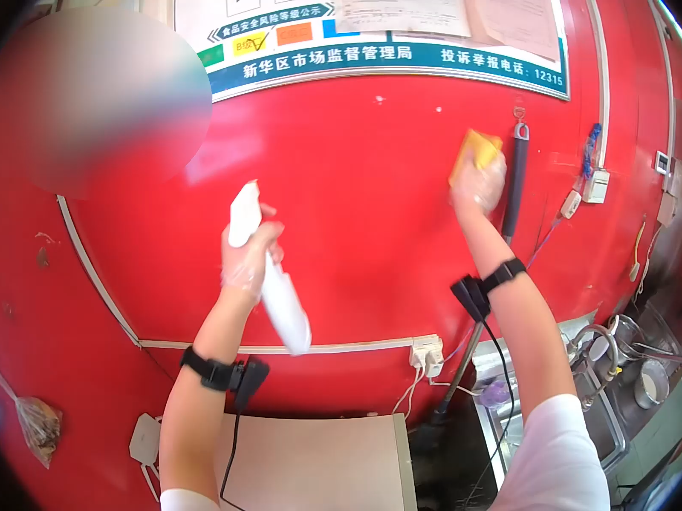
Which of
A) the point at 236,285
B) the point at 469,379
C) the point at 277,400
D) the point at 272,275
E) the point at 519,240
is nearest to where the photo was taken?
the point at 236,285

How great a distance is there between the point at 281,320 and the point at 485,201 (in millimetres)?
330

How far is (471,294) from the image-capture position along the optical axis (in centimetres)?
32.4

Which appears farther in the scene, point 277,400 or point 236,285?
point 277,400

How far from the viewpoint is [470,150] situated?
1.147 ft

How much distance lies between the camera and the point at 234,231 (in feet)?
0.841

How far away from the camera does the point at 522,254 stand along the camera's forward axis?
50.0 cm

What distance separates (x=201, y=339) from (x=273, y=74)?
0.378 meters

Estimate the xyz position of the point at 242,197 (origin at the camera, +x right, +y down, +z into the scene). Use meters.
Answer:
(-0.108, -0.063, 0.268)

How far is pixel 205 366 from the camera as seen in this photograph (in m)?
0.237

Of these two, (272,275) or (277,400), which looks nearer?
(272,275)

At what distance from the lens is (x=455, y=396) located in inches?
29.30

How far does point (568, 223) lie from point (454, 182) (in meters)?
0.393

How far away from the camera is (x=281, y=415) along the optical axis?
891 millimetres

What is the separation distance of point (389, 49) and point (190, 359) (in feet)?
1.593

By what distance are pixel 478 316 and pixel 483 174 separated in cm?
20.3

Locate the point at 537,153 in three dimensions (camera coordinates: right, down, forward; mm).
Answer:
(380, -198, 374)

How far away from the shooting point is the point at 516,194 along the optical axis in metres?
0.405

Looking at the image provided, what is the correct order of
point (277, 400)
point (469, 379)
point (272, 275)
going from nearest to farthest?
point (272, 275)
point (469, 379)
point (277, 400)

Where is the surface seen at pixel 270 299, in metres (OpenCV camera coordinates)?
(-0.088, 0.055, 0.318)

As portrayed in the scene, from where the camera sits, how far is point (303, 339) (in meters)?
0.389

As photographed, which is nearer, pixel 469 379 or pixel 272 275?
pixel 272 275

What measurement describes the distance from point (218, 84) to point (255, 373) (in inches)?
16.78
